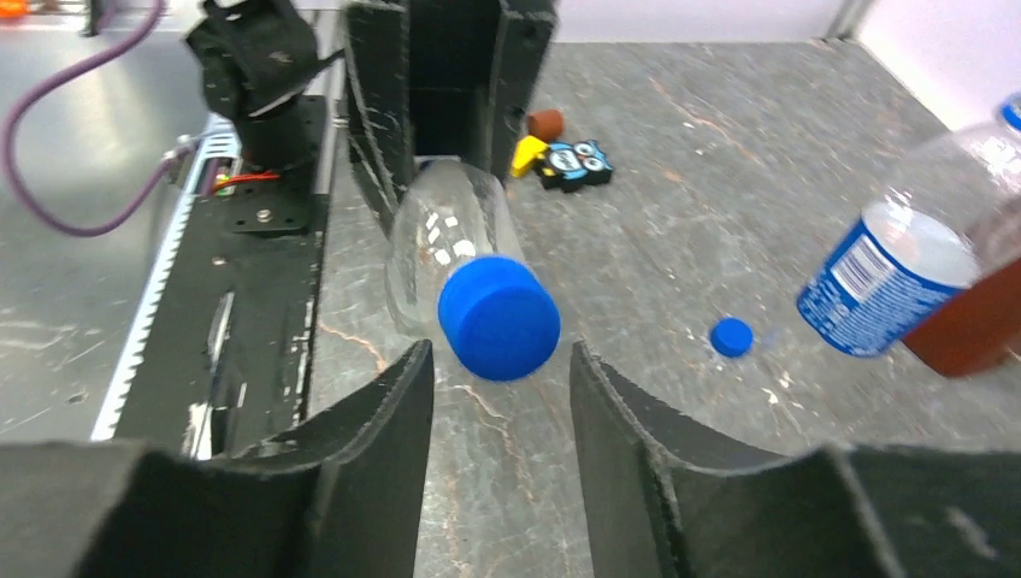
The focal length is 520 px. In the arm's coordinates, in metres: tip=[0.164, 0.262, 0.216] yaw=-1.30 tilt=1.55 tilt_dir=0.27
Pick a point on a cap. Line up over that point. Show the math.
Cap: pixel (500, 316)
Going straight down, the gripper lands at: (502, 349)
Error right in the picture ≈ -0.001 m
Error up in the picture ≈ -0.002 m
Picture right, in the arm's axes = (cos(yaw), sin(yaw)) = (cos(-1.30), sin(-1.30)) = (0.267, -0.964)
Picture up, in the arm's axes = (-sin(yaw), cos(yaw)) = (0.964, 0.267)
Move = error right × picture right + error up × picture up = -0.001 × (0.267, -0.964) + (-0.002) × (0.964, 0.267) = (-0.002, 0.000) m
Target = tip + move = (0.164, 0.262) + (-0.002, 0.000) = (0.162, 0.262) m
Distance to move = √((-0.002)² + 0.000²) = 0.002 m
Lined up before the move (within 0.02 m)? 0.002 < 0.02, so yes
